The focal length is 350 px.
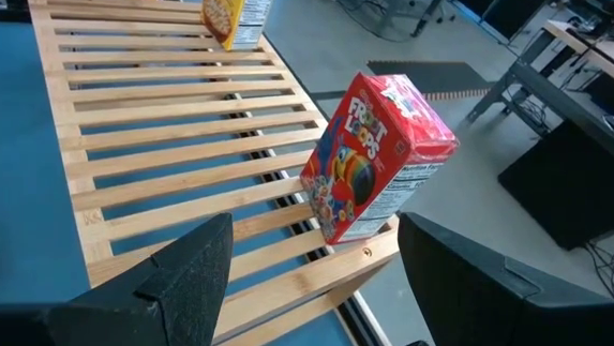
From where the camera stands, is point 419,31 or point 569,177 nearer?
point 569,177

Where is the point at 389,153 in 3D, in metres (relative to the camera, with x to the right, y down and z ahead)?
(0.051, -0.012, 0.219)

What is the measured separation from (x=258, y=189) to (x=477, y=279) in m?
0.24

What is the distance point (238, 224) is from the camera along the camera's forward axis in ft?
0.88

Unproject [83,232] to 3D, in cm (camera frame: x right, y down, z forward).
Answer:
(-14.7, 4.0, 22.1)

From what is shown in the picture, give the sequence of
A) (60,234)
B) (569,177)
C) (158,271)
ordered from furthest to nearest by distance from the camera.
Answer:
(569,177) → (60,234) → (158,271)

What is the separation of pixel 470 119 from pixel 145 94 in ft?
9.44

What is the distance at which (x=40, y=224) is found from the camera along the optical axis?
0.37m

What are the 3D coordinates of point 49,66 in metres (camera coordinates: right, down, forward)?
(-0.229, -0.094, 0.297)

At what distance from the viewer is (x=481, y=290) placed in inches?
2.76

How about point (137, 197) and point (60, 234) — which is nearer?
point (137, 197)

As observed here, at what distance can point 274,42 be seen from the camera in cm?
244.6

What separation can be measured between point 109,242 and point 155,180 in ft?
0.19

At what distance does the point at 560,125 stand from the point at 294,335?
2210 mm

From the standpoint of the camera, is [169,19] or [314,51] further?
[314,51]

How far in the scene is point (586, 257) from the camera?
2.16 meters

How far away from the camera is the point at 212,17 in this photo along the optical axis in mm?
405

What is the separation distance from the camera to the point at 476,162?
2.42 metres

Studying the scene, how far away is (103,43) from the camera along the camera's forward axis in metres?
0.34

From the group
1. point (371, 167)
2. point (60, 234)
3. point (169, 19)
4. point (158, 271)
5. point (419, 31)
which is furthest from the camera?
point (419, 31)

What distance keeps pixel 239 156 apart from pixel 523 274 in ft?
1.32

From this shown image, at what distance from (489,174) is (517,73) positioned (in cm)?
68.3

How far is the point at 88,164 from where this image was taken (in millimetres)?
253
